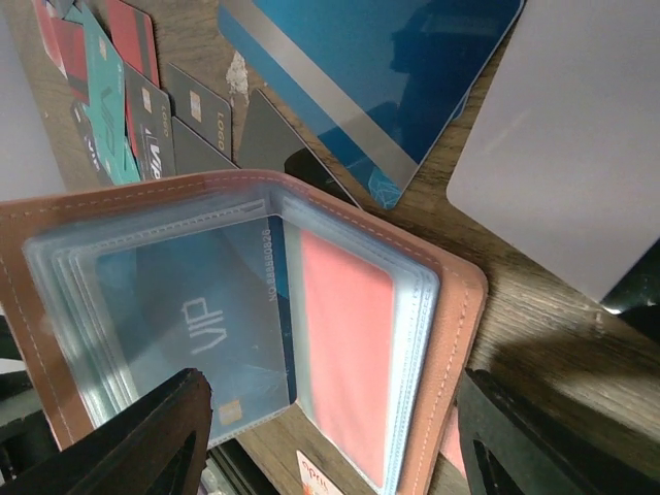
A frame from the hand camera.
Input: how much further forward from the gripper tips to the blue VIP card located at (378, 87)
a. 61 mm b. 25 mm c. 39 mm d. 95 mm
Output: b
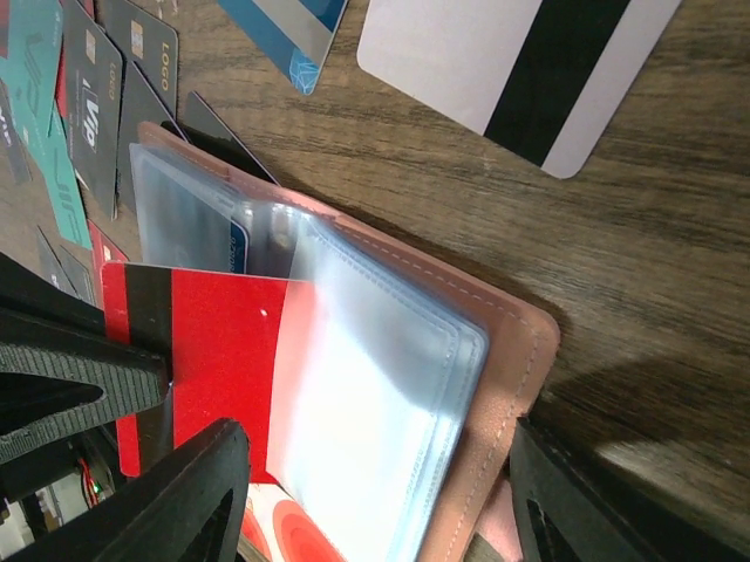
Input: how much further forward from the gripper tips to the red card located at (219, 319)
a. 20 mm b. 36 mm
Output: b
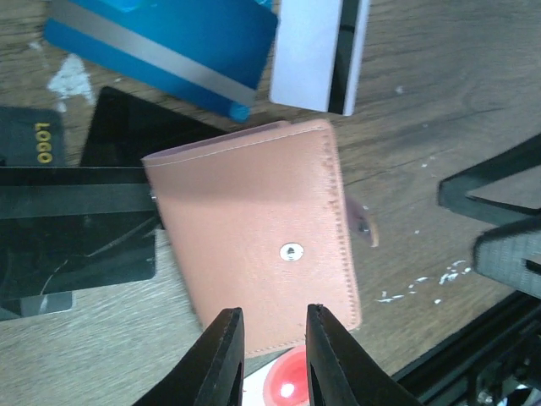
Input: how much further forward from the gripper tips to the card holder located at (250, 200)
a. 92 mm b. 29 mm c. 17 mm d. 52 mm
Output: d
